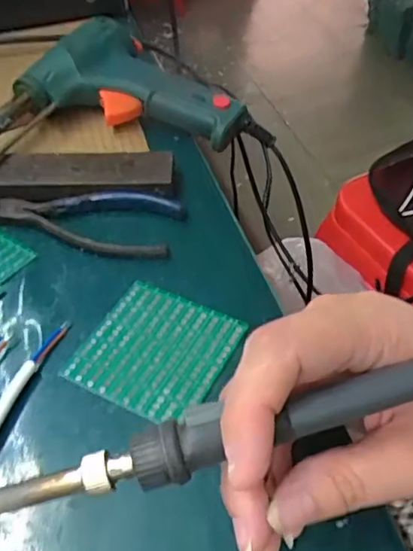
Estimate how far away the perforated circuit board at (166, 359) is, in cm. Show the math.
Opposite edges: (99, 325), (214, 383)
True size ≈ 6.5 cm
Size in the image = √((214 - 99)² + (383 - 325)²) = 129 px
Focal length ≈ 580 px
Depth = focal length × true size / size in the image = 580 × 6.5 / 129 = 29.2 cm
